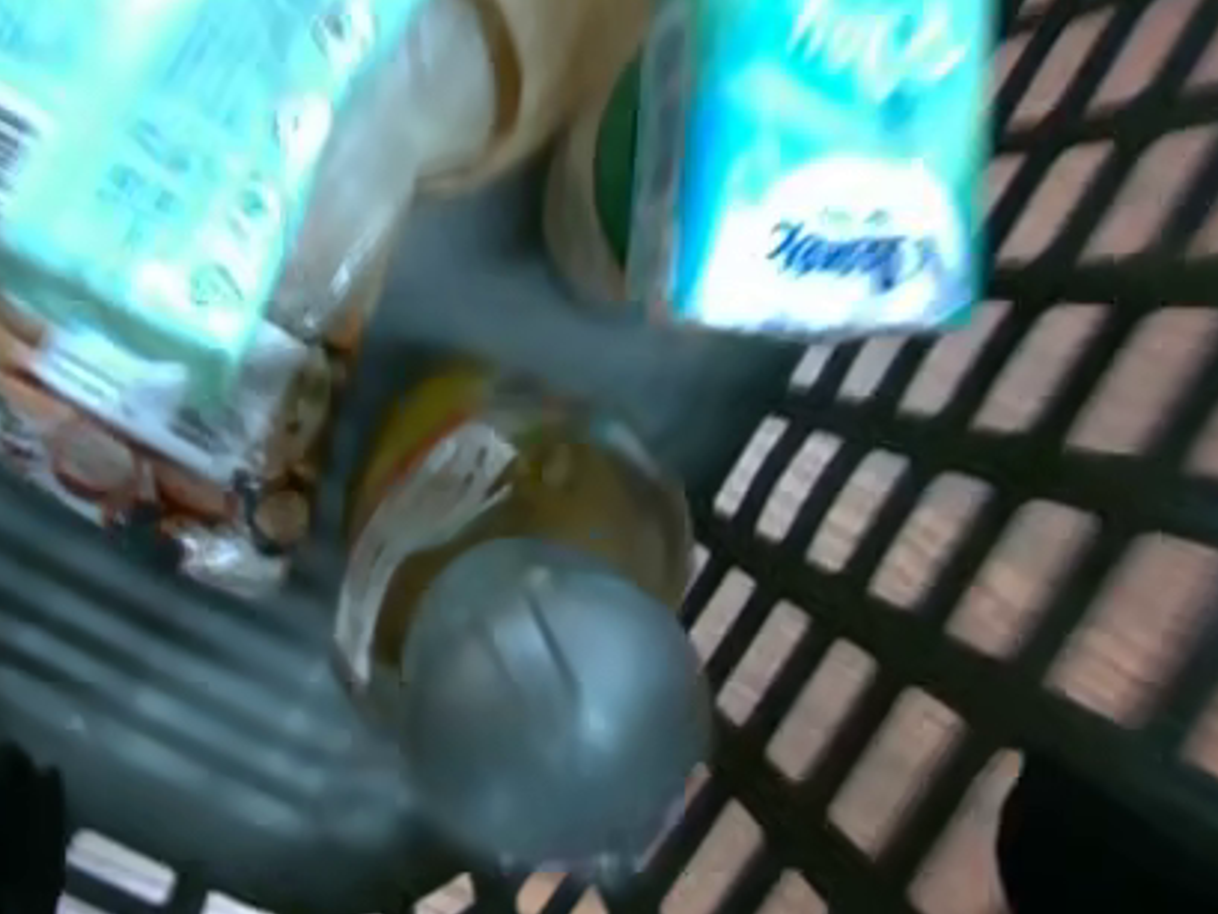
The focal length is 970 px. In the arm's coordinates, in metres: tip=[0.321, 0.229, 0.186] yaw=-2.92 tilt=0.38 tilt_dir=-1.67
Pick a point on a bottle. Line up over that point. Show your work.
Bottle: at (525, 665)
Going straight down, the gripper lands at: (478, 764)
Offset right in the image ≈ 0.005 m
Offset up in the image ≈ 0.010 m
Image right, in the arm's axes = (cos(yaw), sin(yaw)) = (cos(-2.92), sin(-2.92)) = (-0.976, -0.220)
Image up, in the arm's axes = (-sin(yaw), cos(yaw)) = (0.220, -0.976)
Move = offset right · image right + offset up · image up = 0.005 · (-0.976, -0.220) + 0.010 · (0.220, -0.976) = (-0.003, -0.011) m
Goal = tip + move = (0.321, 0.229) + (-0.003, -0.011) = (0.318, 0.218) m
Length of the move = √((-0.003)² + (-0.011)²) = 0.011 m
Lined up before moving (within 0.02 m)? 0.011 < 0.02, so yes
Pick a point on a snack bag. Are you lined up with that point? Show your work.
Snack bag: at (111, 445)
Going straight down, the gripper lands at: (478, 764)
Offset right in the image ≈ -0.080 m
Offset up in the image ≈ 0.020 m
Image right, in the arm's axes = (cos(yaw), sin(yaw)) = (cos(-2.92), sin(-2.92)) = (-0.976, -0.220)
Image up, in the arm's axes = (-sin(yaw), cos(yaw)) = (0.220, -0.976)
Move = offset right · image right + offset up · image up = -0.080 · (-0.976, -0.220) + 0.020 · (0.220, -0.976) = (0.082, -0.002) m
Goal = tip + move = (0.321, 0.229) + (0.082, -0.002) = (0.403, 0.227) m
Length of the move = √(0.082² + (-0.002)²) = 0.082 m
Lined up (within 0.02 m)? 0.082 ≥ 0.02, so no
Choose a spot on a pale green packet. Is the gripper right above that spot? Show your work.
Pale green packet: at (135, 129)
Going straight down, the gripper lands at: (478, 764)
Offset right in the image ≈ -0.063 m
Offset up in the image ≈ 0.093 m
Image right, in the arm's axes = (cos(yaw), sin(yaw)) = (cos(-2.92), sin(-2.92)) = (-0.976, -0.220)
Image up, in the arm's axes = (-sin(yaw), cos(yaw)) = (0.220, -0.976)
Move = offset right · image right + offset up · image up = -0.063 · (-0.976, -0.220) + 0.093 · (0.220, -0.976) = (0.082, -0.077) m
Goal = tip + move = (0.321, 0.229) + (0.082, -0.077) = (0.403, 0.152) m
Length of the move = √(0.082² + (-0.077)²) = 0.112 m
Lined up (within 0.02 m)? 0.112 ≥ 0.02, so no
